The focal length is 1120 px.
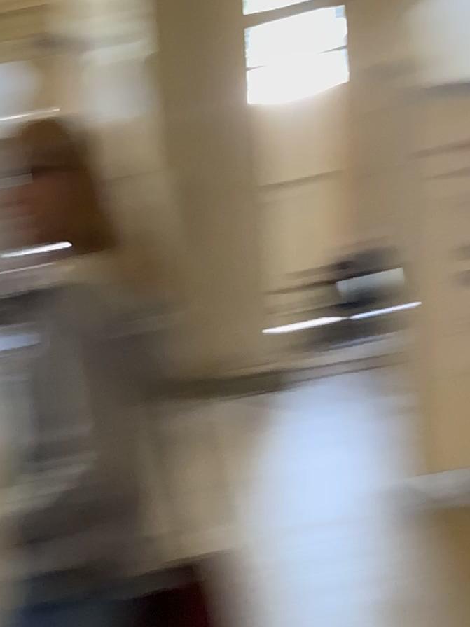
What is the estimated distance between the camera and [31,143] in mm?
1881

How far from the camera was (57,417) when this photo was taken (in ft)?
5.53

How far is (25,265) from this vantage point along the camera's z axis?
1.79 metres

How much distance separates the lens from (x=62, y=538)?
5.79ft
